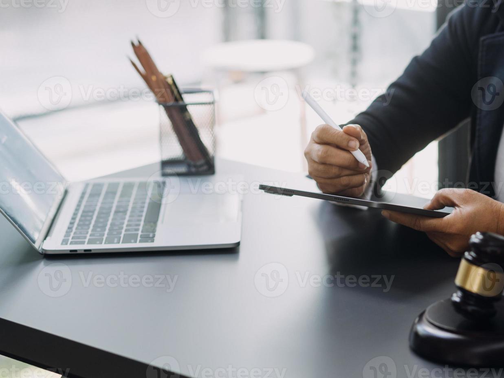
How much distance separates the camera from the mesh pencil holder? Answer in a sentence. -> The mesh pencil holder is at a depth of 1302 millimetres.
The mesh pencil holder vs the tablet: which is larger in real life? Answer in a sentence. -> In reality, between the tablet and the mesh pencil holder, the bigger object is the tablet.
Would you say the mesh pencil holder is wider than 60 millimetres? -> yes
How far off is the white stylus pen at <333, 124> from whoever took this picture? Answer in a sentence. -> The distance between the camera and the white stylus pen at <333, 124> comes out to 1155 millimetres.
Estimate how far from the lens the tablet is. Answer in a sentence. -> The image puts the tablet at a depth of 973 millimetres.
